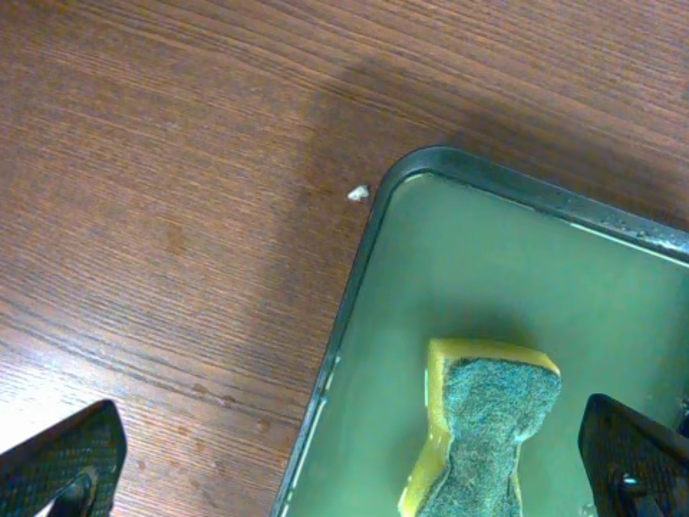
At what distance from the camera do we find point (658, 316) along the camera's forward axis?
0.22 meters

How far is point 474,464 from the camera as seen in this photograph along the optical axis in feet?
0.68

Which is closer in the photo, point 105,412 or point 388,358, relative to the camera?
point 105,412

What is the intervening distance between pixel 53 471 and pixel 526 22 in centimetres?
24.1

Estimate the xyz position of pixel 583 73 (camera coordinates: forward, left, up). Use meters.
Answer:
(0.217, -0.113, 0.087)

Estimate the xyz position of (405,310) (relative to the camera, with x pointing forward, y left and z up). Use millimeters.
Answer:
(227, -30, -26)

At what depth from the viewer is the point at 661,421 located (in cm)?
22.7

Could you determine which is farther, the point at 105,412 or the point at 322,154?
the point at 322,154

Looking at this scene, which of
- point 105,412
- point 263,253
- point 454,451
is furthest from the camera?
point 263,253

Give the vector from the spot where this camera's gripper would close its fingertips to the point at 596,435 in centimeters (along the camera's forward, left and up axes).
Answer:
(-0.7, -4.7, 0.0)

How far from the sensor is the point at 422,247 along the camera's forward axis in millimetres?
223

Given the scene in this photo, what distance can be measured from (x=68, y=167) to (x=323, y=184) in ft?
0.41

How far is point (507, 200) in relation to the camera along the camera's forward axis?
8.60 inches

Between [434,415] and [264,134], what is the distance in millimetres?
157

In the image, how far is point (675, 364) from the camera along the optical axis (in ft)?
0.73

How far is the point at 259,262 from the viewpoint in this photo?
0.23 meters

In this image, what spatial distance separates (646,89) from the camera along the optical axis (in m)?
0.22

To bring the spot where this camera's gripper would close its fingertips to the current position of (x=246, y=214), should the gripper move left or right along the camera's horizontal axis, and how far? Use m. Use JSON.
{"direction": "left", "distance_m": 0.049}

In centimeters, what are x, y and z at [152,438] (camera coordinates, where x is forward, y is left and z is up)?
(23.9, 9.8, -9.2)

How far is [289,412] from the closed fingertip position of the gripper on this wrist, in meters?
0.15

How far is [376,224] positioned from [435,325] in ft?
0.19

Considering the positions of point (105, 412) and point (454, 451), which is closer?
point (105, 412)

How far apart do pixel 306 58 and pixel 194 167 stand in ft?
0.24

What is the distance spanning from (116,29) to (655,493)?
261 mm

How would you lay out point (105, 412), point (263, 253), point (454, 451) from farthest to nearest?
1. point (263, 253)
2. point (454, 451)
3. point (105, 412)

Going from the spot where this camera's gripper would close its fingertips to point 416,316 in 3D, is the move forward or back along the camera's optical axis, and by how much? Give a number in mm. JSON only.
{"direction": "forward", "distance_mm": 132}

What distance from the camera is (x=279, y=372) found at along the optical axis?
0.23 meters
